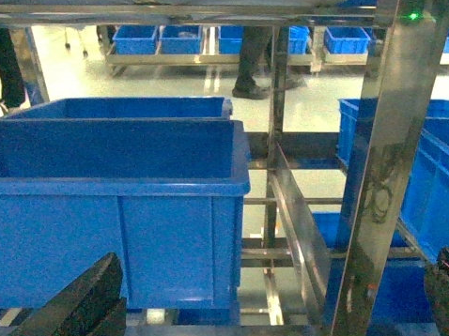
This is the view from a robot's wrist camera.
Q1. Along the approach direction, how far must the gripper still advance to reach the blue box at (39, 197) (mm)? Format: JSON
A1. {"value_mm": 261}

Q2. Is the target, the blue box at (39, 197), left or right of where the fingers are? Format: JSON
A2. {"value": "left"}

